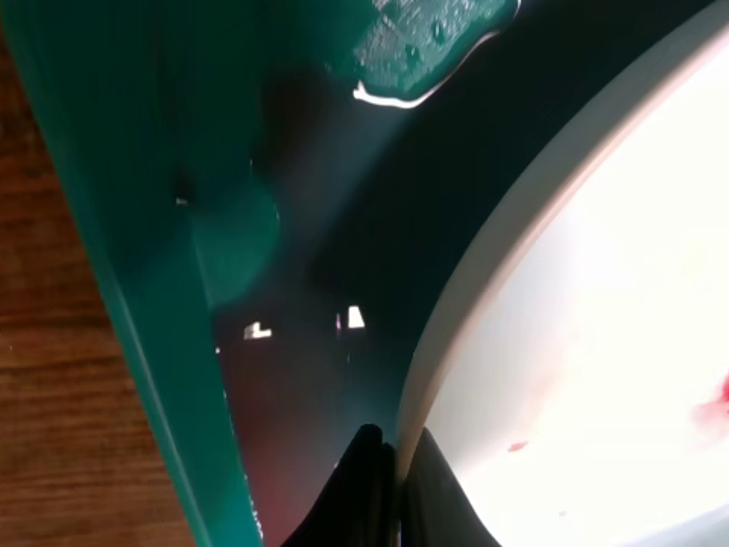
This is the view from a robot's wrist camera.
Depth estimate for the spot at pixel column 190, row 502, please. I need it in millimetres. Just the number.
134
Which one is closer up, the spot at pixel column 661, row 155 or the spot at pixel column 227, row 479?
spot at pixel column 661, row 155
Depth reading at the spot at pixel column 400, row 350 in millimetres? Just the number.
125
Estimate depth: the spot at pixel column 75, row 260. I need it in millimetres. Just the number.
108
